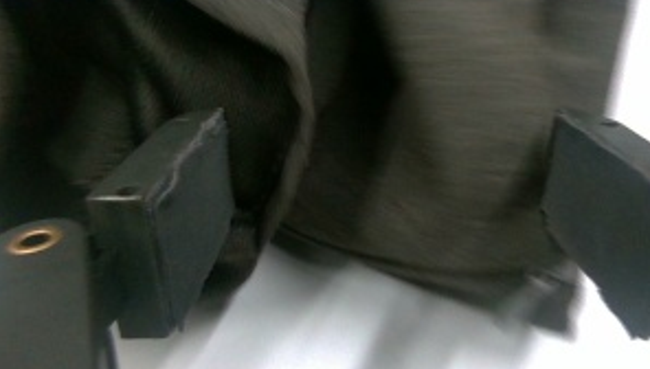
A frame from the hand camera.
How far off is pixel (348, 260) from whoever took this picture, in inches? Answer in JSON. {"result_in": 6.0}
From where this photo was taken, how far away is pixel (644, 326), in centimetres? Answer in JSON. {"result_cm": 7.4}
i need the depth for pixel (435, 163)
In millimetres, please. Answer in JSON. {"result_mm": 109}
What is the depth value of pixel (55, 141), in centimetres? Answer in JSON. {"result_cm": 12.5}
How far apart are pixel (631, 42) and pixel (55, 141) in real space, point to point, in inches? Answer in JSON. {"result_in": 9.1}
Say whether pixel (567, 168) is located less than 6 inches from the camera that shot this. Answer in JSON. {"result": true}
